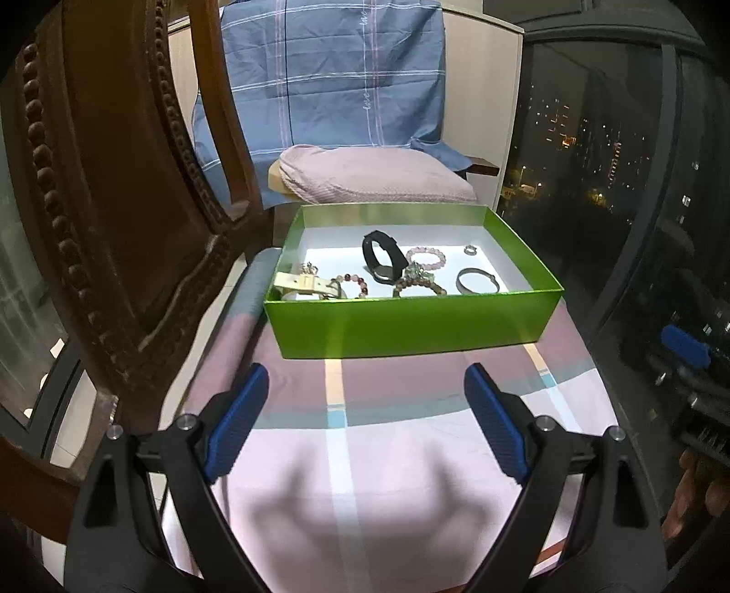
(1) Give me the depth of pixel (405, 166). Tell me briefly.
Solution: Roughly 52.2 cm from the viewpoint.
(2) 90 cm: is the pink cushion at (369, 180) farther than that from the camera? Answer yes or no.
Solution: no
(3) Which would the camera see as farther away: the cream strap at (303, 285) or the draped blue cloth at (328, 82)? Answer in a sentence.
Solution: It's the draped blue cloth.
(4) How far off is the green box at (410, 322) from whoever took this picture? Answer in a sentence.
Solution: That's 23.0 cm.
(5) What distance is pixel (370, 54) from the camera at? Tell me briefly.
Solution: Roughly 74.8 cm.
